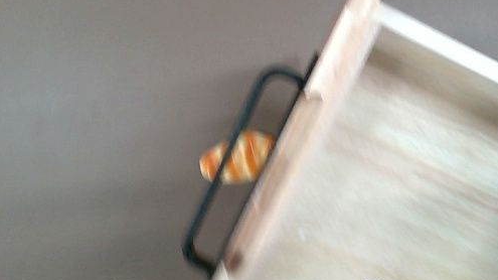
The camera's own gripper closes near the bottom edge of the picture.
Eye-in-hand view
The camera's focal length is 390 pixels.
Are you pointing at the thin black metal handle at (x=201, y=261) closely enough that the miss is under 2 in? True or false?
False

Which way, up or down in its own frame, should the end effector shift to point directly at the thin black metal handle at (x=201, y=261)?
The gripper should go down.

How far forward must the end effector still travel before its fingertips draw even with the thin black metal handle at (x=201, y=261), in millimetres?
156 mm from the fingertips.

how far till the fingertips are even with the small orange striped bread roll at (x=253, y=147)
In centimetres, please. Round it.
Still 36 cm.

